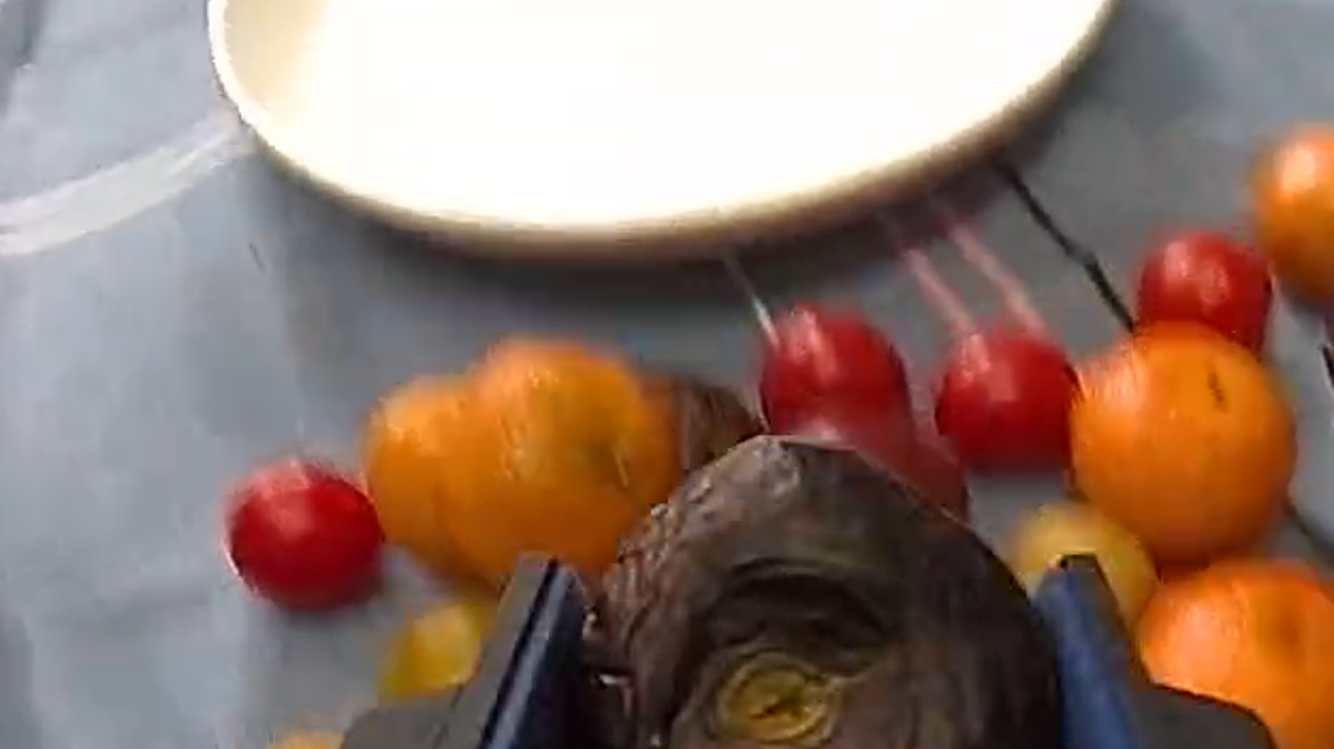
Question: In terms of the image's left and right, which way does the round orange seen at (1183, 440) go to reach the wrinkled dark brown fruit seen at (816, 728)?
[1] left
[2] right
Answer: 1

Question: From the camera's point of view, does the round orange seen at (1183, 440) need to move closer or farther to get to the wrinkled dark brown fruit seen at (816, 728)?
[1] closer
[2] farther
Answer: 1

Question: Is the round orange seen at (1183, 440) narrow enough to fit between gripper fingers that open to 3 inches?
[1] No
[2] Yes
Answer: 2

